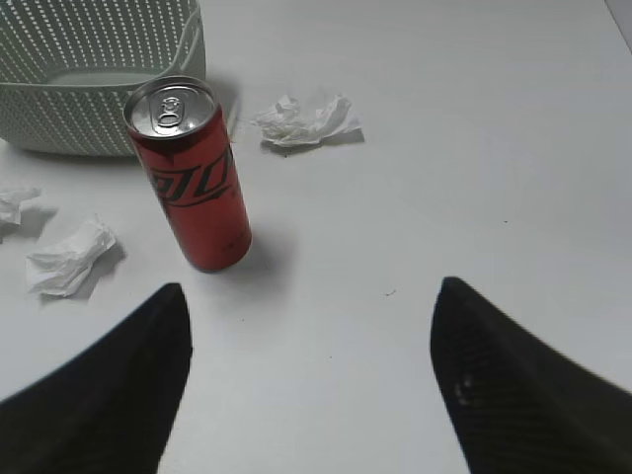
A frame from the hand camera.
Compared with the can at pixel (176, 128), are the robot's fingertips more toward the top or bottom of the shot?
bottom

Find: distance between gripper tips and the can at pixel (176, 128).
0.192 metres

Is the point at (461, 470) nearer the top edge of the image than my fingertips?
no

